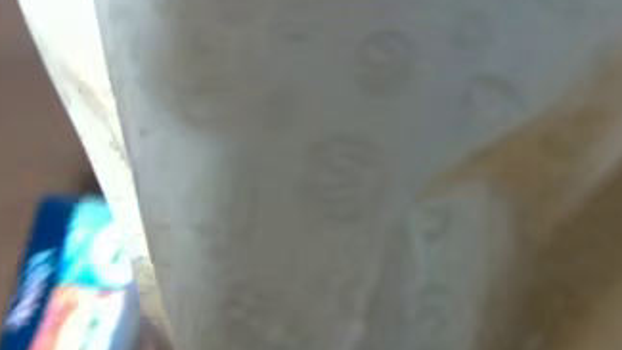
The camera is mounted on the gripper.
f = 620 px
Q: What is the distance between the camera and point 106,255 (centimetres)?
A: Its depth is about 36.9cm.
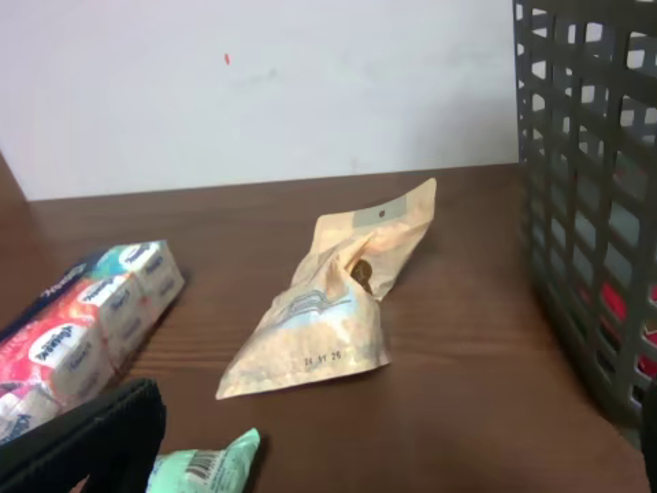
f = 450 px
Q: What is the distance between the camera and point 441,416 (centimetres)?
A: Its depth is about 27.8cm.
